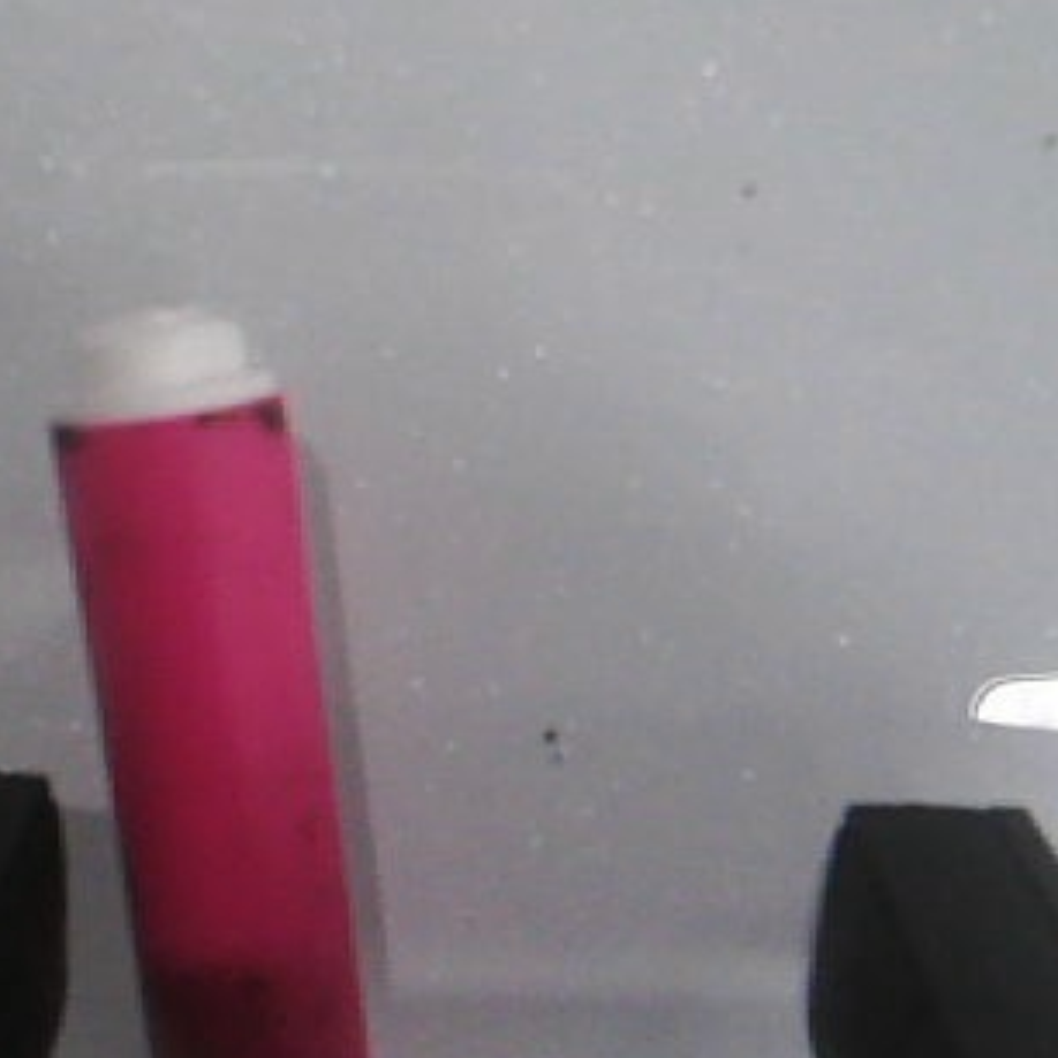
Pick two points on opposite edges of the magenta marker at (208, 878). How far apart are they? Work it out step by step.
Physical size ≈ 1.4 cm
Opposite edges: (133, 888), (342, 862)
Size in pixels = sqrt((342 - 133)^2 + (888 - 862)^2) = 211 px
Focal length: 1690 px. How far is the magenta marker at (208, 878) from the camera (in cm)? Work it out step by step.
Depth = focal length * physical size / size in pixels = 1690 * 1.4 / 211 = 11.2 cm
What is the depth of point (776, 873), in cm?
12.7
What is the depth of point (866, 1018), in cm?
10.0
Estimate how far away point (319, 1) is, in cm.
11.8
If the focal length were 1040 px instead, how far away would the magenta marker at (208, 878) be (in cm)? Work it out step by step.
Depth = focal length * physical size / size in pixels = 1040 * 1.4 / 211 = 6.9 cm
